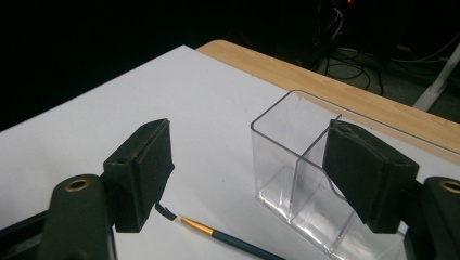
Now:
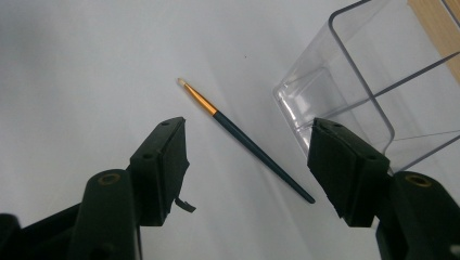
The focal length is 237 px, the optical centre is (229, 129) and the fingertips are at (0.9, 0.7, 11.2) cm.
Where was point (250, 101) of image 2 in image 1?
[239, 212]
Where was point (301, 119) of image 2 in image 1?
[289, 212]
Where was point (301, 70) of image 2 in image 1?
[266, 173]
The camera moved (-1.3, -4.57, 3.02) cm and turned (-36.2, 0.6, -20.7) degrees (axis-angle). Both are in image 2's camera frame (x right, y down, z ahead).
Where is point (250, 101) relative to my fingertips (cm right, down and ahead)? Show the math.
Match in image 1: (239, 212)
Lens distortion: small
Without the rotation = (239, 212) rotated by (36.2, -0.6, 20.7) degrees = (234, 58)
Parallax in y = 58 - 101 = -43 px
Pixels from centre = 58 - 129 = -71 px
Depth = (focal length * move down - pixels from centre * move ahead) / parallax = (237 * (-4.57) - (-71) * 3.02) / (-43) = (-1083.09 - (-214.42)) / (-43) = -868.67 / (-43) = 20.2 cm
Right of the camera = (x - centre x) * depth / focal length = (250 - 229) * 20.2 / 237 = 1.8 cm
Down from the camera = (y - centre y) * depth / focal length = (101 - 129) * 20.2 / 237 = -2.4 cm
From the fingertips = (right, down, depth) - fingertips = (1.8, -2.4, 20.2) - (0.9, 0.7, 11.2) = (0.9, -3.1, 9.0) cm
Between the fingers? no
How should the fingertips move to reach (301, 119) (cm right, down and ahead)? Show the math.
Match in image 1: (289, 212)
Lens distortion: small
Without the rotation = (289, 212) rotated by (36.2, -0.6, 20.7) degrees = (279, 75)
Parallax in y = 75 - 119 = -44 px
Pixels from centre = 75 - 129 = -54 px
Depth = (focal length * move down - pixels from centre * move ahead) / parallax = (237 * (-4.57) - (-54) * 3.02) / (-44) = (-1083.09 - (-163.08)) / (-44) = -920.01 / (-44) = 20.9 cm
Right of the camera = (x - centre x) * depth / focal length = (301 - 229) * 20.9 / 237 = 6.3 cm
Down from the camera = (y - centre y) * depth / focal length = (119 - 129) * 20.9 / 237 = -0.9 cm
From the fingertips = (right, down, depth) - fingertips = (6.3, -0.9, 20.9) - (0.9, 0.7, 11.2) = (5.4, -1.6, 9.7) cm
Between the fingers? no
